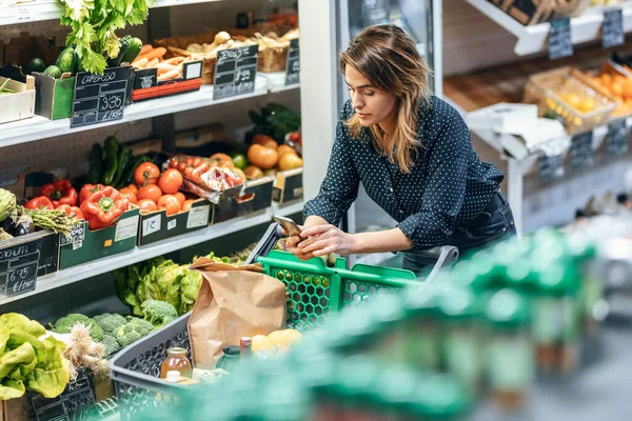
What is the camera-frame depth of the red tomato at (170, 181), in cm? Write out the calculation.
Opposite edges: (170, 168), (170, 194)
Real span across the view ≈ 11.1 cm
Span in the image = 194 − 168 = 26 px
Focal length ≈ 890 px
Distance = focal length × real span / span in the image = 890 × 11.1 / 26 = 380.0 cm
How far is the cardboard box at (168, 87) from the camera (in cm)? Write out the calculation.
Opposite edges: (132, 85), (202, 75)
Real span across the view ≈ 28.3 cm
Span in the image = √((202 − 132)² + (85 − 75)²) = 71 px
Distance = focal length × real span / span in the image = 890 × 28.3 / 71 = 354.7 cm
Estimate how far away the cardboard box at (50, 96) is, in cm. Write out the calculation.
Opposite edges: (52, 77), (52, 119)
Real span across the view ≈ 15.3 cm
Span in the image = 119 − 77 = 42 px
Distance = focal length × real span / span in the image = 890 × 15.3 / 42 = 324.2 cm
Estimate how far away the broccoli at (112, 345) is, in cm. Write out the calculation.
Opposite edges: (104, 334), (114, 353)
Real span across the view ≈ 8.0 cm
Span in the image = √((114 − 104)² + (353 − 334)²) = 21 px
Distance = focal length × real span / span in the image = 890 × 8.0 / 21 = 339.0 cm
